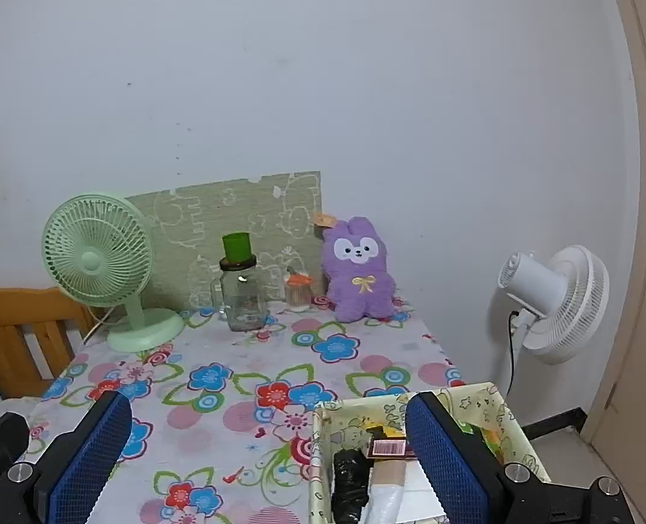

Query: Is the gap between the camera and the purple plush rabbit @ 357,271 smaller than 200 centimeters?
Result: yes
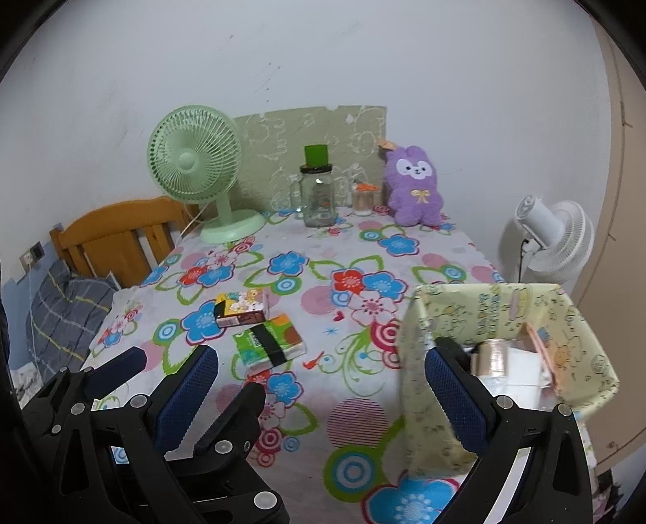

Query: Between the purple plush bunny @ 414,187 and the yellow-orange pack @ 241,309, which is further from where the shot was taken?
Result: the purple plush bunny
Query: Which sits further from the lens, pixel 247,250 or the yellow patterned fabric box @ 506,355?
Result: pixel 247,250
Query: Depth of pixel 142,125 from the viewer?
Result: roughly 54.3 centimeters
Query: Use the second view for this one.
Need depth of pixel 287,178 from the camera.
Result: roughly 66.0 centimeters
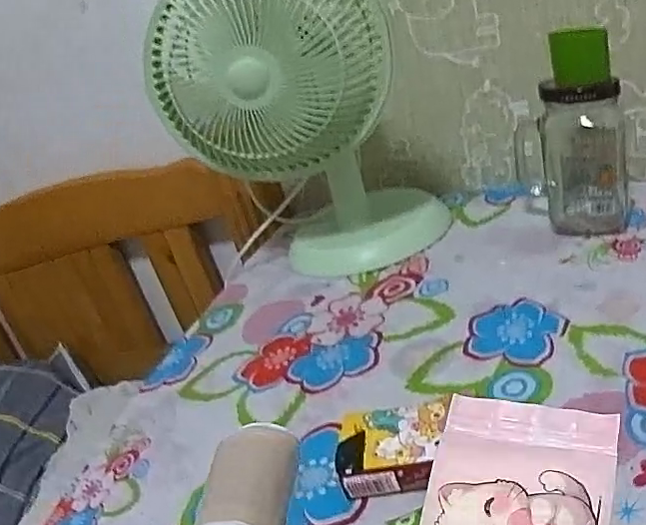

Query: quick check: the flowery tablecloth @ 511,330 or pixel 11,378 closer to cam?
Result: the flowery tablecloth @ 511,330
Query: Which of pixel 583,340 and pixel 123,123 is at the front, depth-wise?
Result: pixel 583,340
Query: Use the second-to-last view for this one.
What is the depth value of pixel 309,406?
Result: roughly 22.0 centimeters
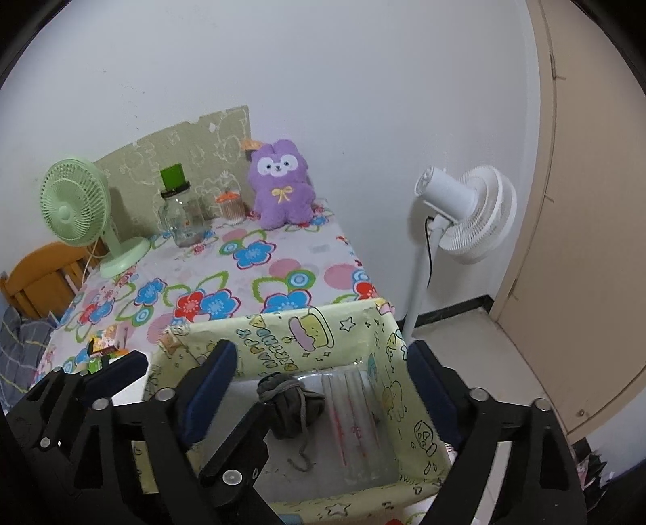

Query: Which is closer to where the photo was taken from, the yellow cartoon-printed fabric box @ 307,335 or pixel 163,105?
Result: the yellow cartoon-printed fabric box @ 307,335
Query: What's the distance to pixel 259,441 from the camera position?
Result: roughly 8.7 centimeters
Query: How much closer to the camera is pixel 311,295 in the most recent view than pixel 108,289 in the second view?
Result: 35.6 centimeters
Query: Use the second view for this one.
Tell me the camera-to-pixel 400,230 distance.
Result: roughly 54.5 centimeters
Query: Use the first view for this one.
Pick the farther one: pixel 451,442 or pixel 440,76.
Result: pixel 440,76
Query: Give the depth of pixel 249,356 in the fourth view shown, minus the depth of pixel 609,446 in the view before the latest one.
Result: 9.4 centimeters
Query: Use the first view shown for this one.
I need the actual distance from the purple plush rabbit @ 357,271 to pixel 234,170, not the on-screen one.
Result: roughly 33.3 centimeters
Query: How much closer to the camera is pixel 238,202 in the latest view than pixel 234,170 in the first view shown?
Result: 20.1 centimeters
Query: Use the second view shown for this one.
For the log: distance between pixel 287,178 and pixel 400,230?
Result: roughly 33.4 centimeters
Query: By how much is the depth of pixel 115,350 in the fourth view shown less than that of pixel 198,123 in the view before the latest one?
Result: 26.0 centimeters
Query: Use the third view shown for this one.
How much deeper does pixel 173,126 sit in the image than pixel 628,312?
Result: roughly 14.6 centimeters
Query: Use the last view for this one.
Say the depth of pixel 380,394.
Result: roughly 18.8 centimeters
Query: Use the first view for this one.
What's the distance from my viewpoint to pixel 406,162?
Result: roughly 79.2 centimeters
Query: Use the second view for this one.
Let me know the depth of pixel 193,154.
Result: roughly 40.3 centimeters
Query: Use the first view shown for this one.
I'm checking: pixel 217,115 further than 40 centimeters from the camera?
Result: yes
